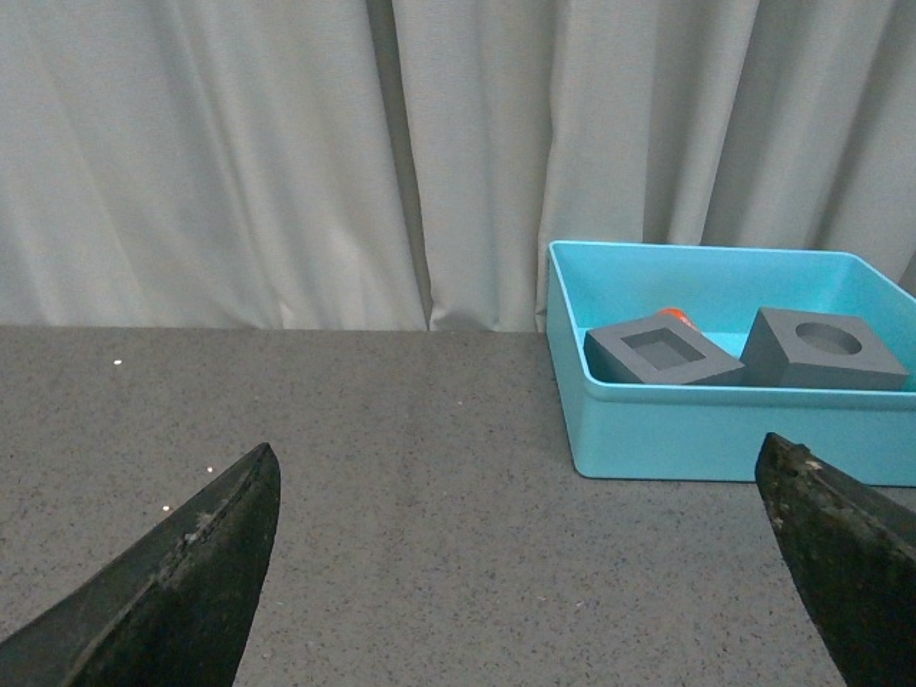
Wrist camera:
The gap between the jaw tips and the box at x=631, y=430 is about 33.5 centimetres.
